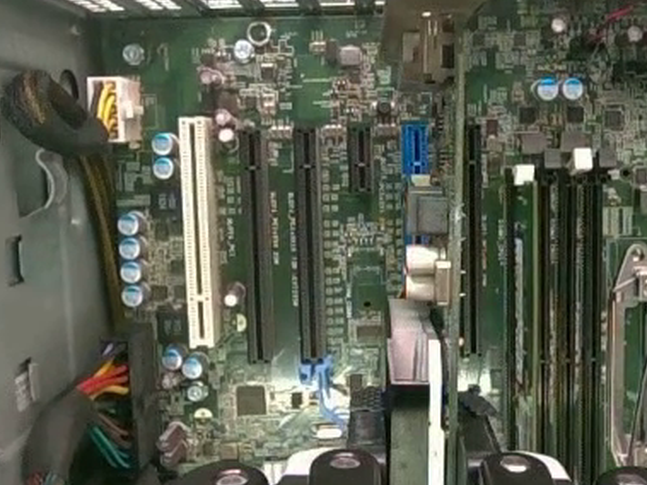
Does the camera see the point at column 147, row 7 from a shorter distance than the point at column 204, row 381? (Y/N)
Y
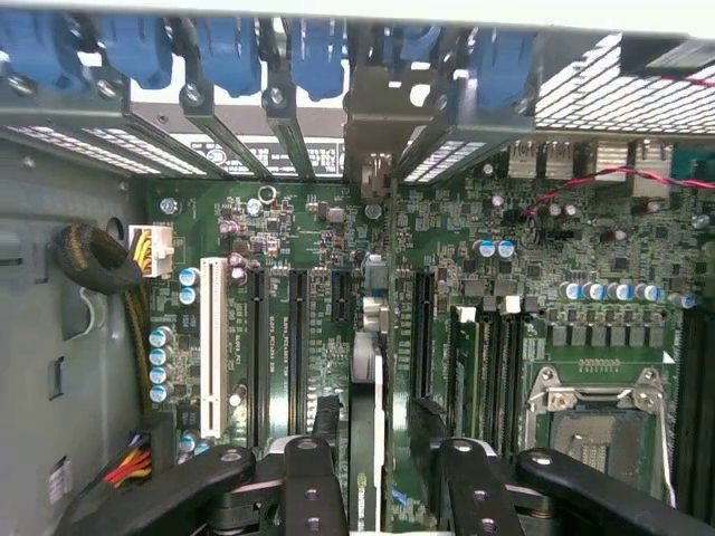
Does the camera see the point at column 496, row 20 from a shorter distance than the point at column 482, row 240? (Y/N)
Y
